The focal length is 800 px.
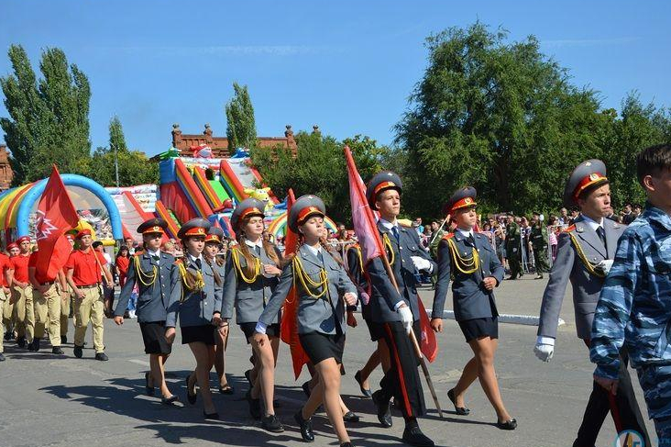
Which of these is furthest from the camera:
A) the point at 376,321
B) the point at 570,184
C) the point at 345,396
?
the point at 345,396

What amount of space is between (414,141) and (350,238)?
18703 mm

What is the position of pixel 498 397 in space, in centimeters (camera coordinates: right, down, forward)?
(131, 141, 649)

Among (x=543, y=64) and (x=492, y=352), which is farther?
(x=543, y=64)

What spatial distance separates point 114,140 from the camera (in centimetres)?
7230

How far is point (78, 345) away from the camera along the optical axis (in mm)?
12770

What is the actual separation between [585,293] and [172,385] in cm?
589

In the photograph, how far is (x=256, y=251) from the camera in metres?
7.72

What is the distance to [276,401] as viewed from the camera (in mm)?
8116

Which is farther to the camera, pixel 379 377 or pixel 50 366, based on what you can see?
pixel 50 366

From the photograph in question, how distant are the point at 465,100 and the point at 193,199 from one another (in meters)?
14.6

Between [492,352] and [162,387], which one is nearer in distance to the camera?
[492,352]

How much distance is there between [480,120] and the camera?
39.4 m

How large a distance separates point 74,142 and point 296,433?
62.7 m

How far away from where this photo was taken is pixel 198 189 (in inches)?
1632

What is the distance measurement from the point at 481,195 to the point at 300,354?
35.3m

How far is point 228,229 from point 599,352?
33.1 metres

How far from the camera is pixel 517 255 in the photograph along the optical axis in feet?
69.6

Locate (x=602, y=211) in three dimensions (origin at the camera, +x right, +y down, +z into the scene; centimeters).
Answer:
(179, -8, 536)

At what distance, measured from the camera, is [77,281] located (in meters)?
12.9

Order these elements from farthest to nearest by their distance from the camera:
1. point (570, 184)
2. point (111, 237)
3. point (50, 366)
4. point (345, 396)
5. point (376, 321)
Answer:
1. point (111, 237)
2. point (50, 366)
3. point (345, 396)
4. point (376, 321)
5. point (570, 184)

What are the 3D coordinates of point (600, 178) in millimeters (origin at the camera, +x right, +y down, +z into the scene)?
(1774, -300, 5360)

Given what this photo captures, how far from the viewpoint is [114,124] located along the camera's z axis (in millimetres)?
72418
